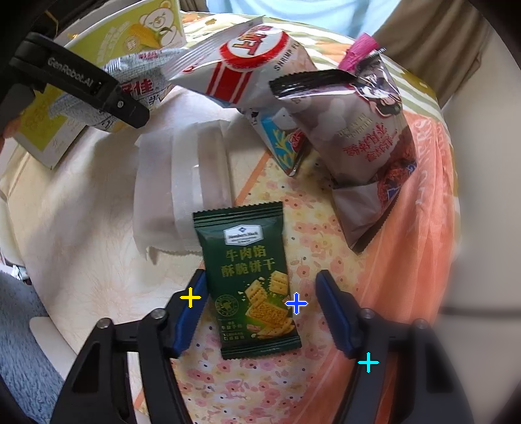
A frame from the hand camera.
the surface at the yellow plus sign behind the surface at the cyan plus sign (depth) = 4 centimeters.
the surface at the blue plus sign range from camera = 11 centimeters.
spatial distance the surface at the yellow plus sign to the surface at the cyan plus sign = 7 centimeters.
